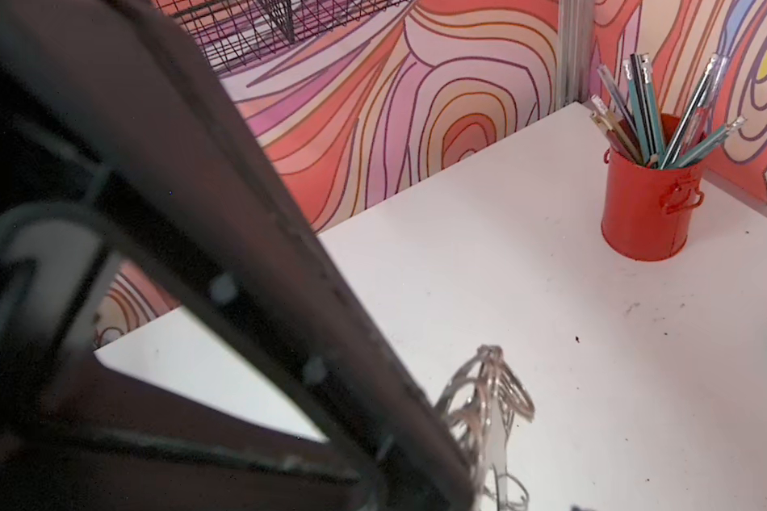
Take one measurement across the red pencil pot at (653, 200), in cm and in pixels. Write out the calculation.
Real size ≈ 8.4 cm
Edge pixels: (605, 202), (690, 213)
Size in pixels = √((690 - 605)² + (213 - 202)²) = 86 px
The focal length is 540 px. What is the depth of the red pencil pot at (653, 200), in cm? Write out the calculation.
Distance = focal length · real size / size in pixels = 540 · 8.4 / 86 = 52.7 cm
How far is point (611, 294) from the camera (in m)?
0.56
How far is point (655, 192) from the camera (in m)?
0.53
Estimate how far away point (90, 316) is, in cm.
7.8
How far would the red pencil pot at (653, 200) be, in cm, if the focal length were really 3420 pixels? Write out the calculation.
Distance = focal length · real size / size in pixels = 3420 · 8.4 / 86 = 334.0 cm
